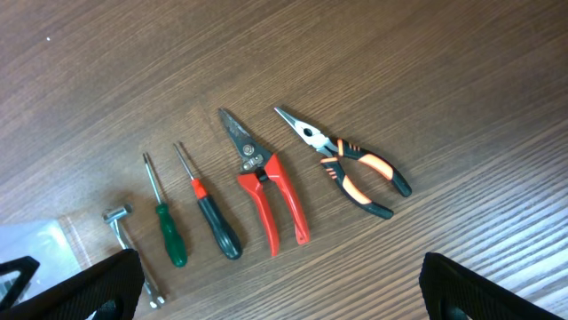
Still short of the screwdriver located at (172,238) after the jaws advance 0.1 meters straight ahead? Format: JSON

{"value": true}

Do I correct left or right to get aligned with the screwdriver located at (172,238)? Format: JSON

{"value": "left"}

